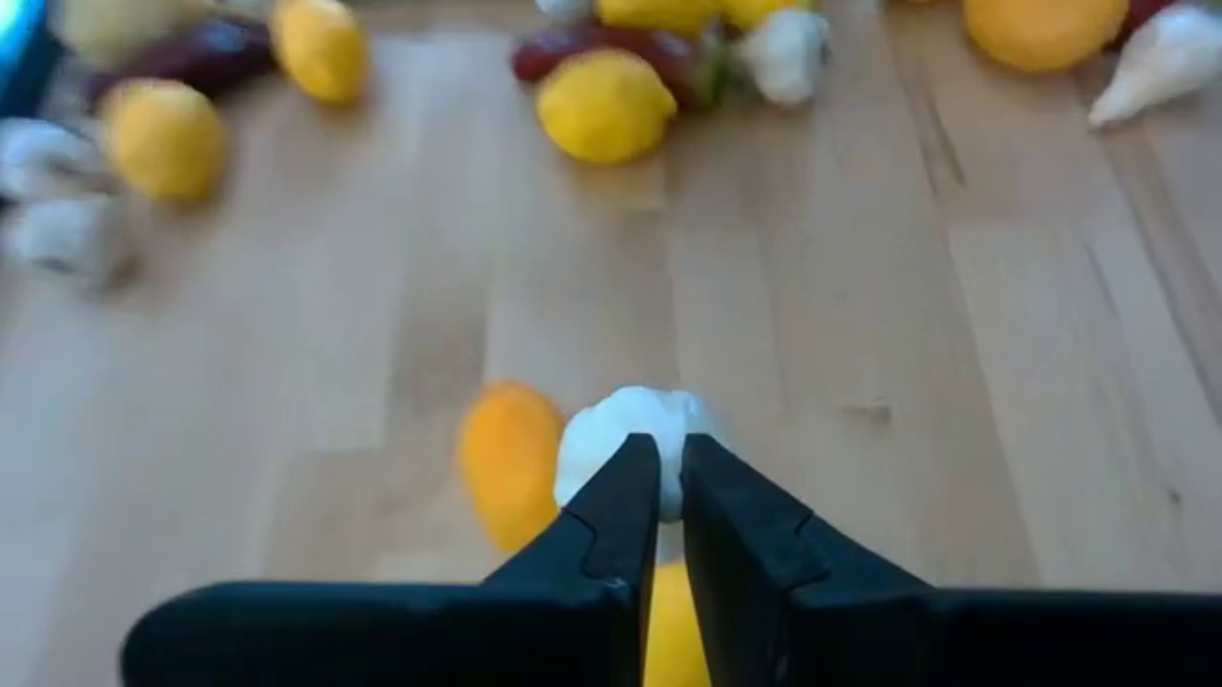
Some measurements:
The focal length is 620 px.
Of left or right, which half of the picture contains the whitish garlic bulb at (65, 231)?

left

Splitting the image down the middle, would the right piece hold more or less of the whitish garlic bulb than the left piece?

less

